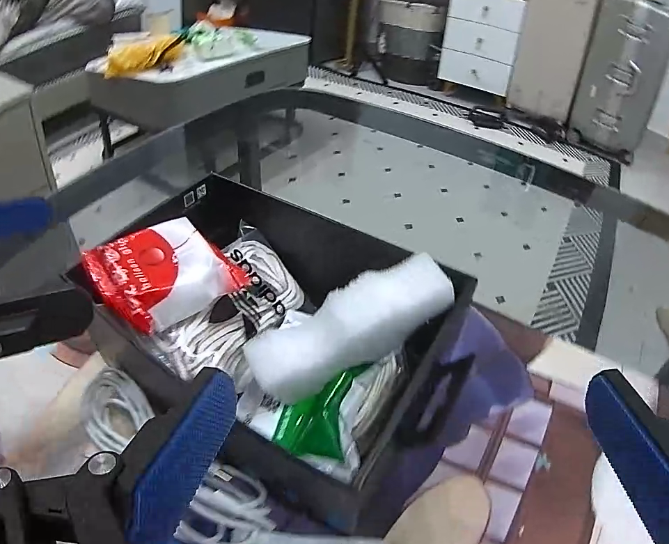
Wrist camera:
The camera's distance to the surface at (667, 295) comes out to three hundred four millimetres.
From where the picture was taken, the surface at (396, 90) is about one thousand nine hundred fifty-six millimetres away.
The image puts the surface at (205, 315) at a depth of one hundred ninety millimetres.
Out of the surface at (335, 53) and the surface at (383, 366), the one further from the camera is the surface at (335, 53).
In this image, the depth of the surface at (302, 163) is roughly four hundred eighty-one millimetres.
